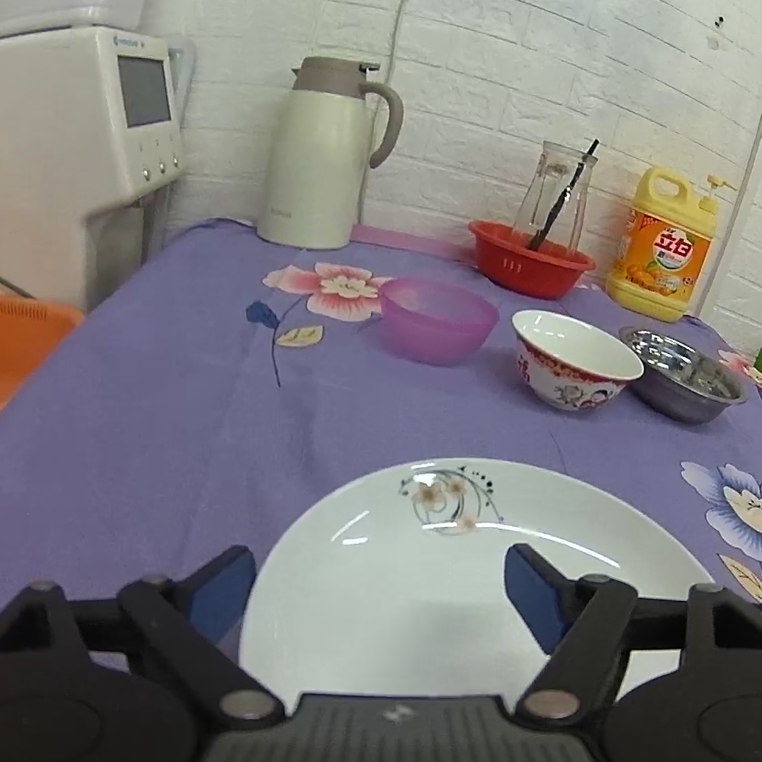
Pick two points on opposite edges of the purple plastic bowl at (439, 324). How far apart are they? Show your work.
Actual size ≈ 8.5 cm
Edge pixels: (381, 312), (489, 334)
Size in the image = √((489 − 381)² + (334 − 312)²) = 110 px
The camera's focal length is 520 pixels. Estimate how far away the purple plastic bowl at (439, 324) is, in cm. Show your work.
Depth = focal length × actual size ÷ size in the image = 520 × 8.5 ÷ 110 = 40.2 cm
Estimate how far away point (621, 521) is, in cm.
19.7
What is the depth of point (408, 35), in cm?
58.6
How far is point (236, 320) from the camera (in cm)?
40.1
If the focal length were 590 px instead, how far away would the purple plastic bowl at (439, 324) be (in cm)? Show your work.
Depth = focal length × actual size ÷ size in the image = 590 × 8.5 ÷ 110 = 45.6 cm
